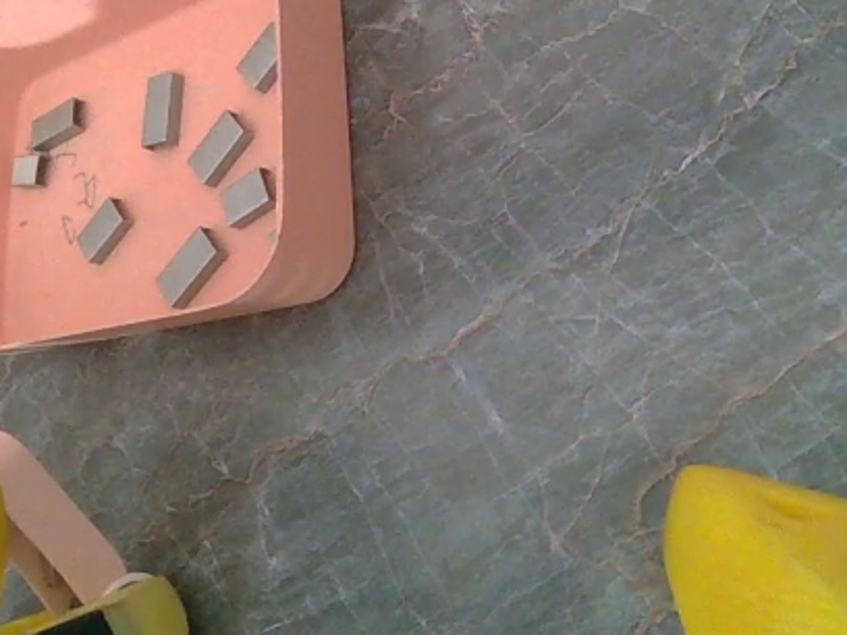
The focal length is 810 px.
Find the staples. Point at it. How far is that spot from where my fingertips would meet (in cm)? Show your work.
Where the fingertips would meet: at (337, 506), depth ≈ 9.3 cm
Staples: at (216, 148), depth ≈ 26.5 cm
Ahead = object depth - fingertip depth = 26.5 - 9.3 = 17.2 cm
Right of the fingertips ≈ -3.9 cm
Down from the fingertips ≈ -5.2 cm
Distance = sqrt(ahead^2 + right^2 + down^2) = sqrt(17.2^2 + (-3.9)^2 + (-5.2)^2) = 18.4 cm
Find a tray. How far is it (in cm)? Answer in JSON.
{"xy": [310, 104], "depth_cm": 22.0}
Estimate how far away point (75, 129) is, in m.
0.315
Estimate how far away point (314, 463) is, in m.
0.227
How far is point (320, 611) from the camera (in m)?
0.215
